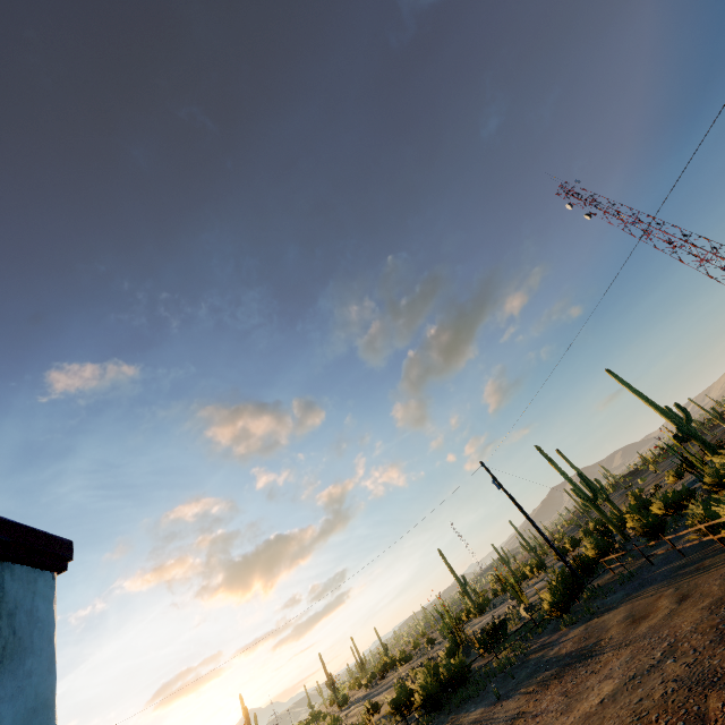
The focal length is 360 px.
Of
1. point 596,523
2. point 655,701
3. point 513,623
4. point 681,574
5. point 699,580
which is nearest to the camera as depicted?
point 655,701

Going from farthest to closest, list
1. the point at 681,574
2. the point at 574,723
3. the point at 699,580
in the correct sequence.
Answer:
the point at 681,574 > the point at 699,580 > the point at 574,723

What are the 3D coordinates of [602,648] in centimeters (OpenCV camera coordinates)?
(769, 919, 1164)

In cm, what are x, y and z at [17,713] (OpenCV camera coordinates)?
(-216, 219, 227)

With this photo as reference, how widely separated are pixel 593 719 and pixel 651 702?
1.52 m

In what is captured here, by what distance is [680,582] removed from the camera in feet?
41.6

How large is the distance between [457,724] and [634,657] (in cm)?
890

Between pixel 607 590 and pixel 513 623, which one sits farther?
pixel 513 623

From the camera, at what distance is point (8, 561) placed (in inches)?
106

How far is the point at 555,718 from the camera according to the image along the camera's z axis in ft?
29.6

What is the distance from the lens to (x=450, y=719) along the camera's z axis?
15.5 m

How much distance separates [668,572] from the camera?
14.5m

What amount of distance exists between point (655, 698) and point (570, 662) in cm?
686

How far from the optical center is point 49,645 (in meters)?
2.69

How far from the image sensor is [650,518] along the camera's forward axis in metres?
21.9

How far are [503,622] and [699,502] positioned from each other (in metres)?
15.4

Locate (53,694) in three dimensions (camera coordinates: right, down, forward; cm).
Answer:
(-217, 234, 255)

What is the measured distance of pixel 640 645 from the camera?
9.80 meters

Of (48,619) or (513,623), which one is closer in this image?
(48,619)

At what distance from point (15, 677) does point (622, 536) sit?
34611 mm

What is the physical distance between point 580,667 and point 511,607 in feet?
89.0

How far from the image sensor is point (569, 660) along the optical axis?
1250 cm
